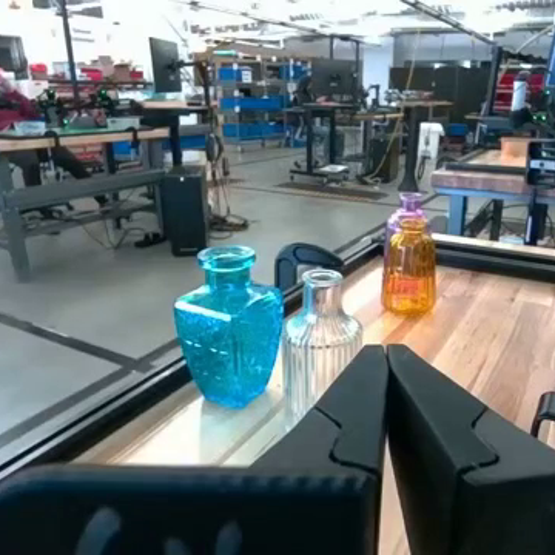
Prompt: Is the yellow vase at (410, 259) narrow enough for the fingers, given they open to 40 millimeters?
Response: no

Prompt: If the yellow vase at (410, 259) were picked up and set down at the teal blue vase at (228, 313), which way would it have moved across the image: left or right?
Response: left

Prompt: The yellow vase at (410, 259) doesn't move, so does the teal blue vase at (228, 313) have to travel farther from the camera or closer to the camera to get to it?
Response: farther

